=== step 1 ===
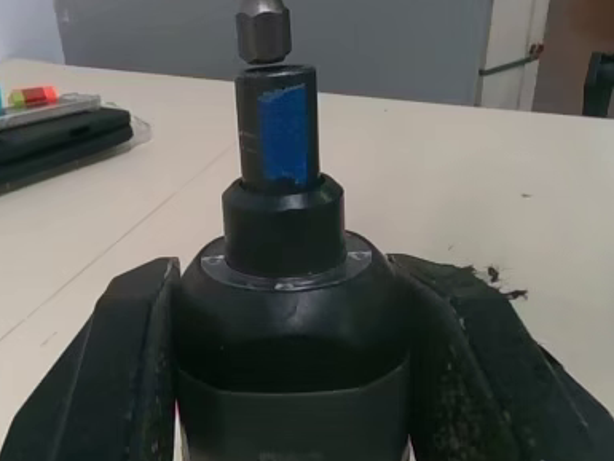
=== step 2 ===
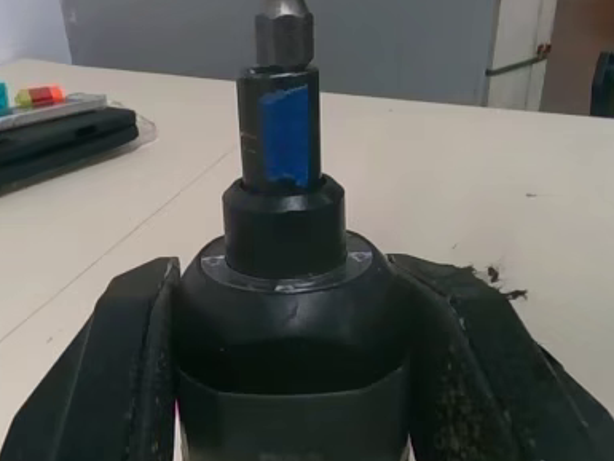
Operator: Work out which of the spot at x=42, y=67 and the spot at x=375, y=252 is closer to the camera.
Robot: the spot at x=375, y=252
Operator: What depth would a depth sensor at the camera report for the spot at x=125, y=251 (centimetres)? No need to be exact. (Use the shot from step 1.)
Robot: 38 cm
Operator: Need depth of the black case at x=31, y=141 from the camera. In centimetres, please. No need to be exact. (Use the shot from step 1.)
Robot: 47 cm
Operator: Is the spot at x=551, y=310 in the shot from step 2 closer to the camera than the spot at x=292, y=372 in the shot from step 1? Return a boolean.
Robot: false
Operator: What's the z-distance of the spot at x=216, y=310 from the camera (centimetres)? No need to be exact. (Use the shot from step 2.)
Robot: 8 cm
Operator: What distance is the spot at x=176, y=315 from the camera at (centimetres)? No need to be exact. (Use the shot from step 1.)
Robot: 8 cm
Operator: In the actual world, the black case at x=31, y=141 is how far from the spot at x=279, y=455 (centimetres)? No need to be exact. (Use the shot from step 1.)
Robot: 45 cm
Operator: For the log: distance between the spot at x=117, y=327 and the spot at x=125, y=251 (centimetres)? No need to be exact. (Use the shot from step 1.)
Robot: 32 cm
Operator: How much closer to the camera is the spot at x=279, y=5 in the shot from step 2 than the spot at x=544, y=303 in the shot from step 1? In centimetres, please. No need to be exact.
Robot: 26 cm
